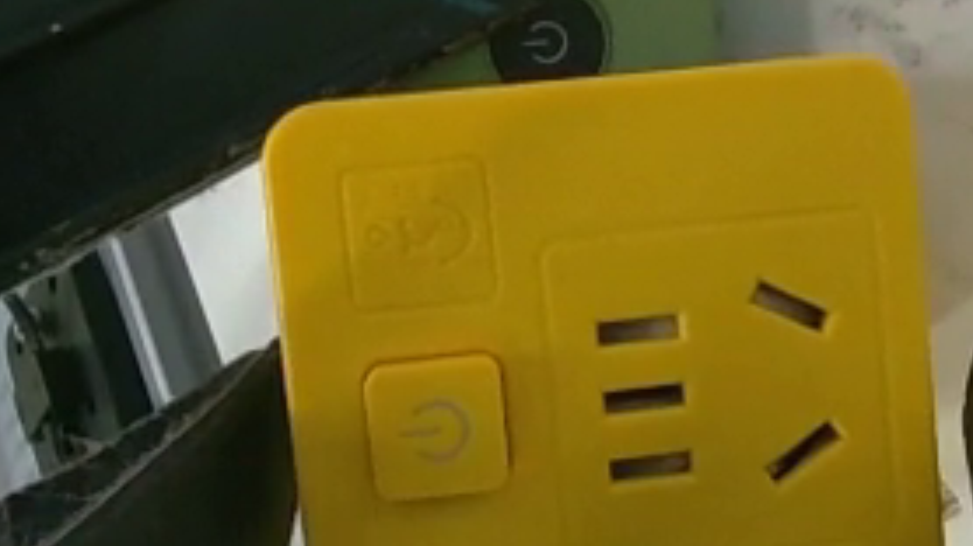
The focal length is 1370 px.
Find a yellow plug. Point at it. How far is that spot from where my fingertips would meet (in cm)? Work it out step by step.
Where the fingertips would meet: at (634, 380), depth ≈ 14.9 cm
Yellow plug: at (607, 323), depth ≈ 12.2 cm
Forward = object depth - fingertip depth = 12.2 - 14.9 = -2.7 cm
Right of the fingertips ≈ -0.2 cm
Down from the fingertips ≈ -0.9 cm
Total distance = √(forward² + right² + down²) = √((-2.7)² + (-0.2)² + (-0.9)²) = 2.9 cm
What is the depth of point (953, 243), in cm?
18.0
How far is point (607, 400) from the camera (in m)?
0.12
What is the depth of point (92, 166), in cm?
16.3
